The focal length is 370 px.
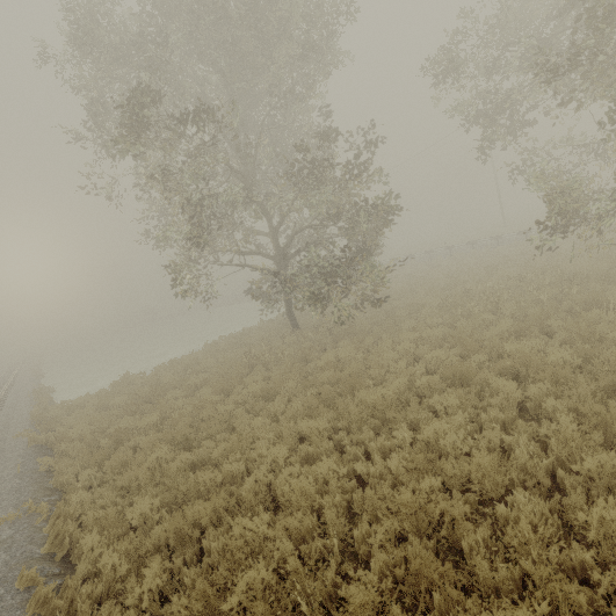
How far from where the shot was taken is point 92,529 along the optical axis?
630 centimetres

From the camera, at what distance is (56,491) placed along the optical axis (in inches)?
347

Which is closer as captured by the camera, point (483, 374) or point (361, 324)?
point (483, 374)

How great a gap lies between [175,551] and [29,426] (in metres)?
13.7

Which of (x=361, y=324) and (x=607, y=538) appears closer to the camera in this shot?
(x=607, y=538)

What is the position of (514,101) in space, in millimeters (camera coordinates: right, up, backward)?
(8390, 8371, -15519)

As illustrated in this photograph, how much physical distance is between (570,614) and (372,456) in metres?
3.38

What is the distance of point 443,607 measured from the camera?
3615 millimetres

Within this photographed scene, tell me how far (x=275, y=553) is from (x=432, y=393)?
16.3ft

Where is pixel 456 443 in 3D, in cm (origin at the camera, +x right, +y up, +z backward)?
(237, -219, -594)

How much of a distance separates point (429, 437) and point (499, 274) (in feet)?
42.7

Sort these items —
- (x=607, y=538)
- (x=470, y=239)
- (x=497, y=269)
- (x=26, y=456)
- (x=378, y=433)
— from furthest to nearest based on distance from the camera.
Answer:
(x=470, y=239) > (x=497, y=269) > (x=26, y=456) > (x=378, y=433) > (x=607, y=538)

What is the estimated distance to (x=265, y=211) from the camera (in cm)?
1692

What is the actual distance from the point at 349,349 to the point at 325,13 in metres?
13.1

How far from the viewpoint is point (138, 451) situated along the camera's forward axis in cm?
942

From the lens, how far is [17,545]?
6.35 meters

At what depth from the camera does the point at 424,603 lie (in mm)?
3583

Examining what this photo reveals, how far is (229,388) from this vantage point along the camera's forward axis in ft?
40.7

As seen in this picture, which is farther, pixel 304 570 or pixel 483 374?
pixel 483 374

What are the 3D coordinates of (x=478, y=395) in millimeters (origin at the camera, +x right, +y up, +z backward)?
(3622, -1870, -7936)

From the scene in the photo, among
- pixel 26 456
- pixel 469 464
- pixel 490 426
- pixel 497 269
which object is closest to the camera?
pixel 469 464

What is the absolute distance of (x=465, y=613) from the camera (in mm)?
3400
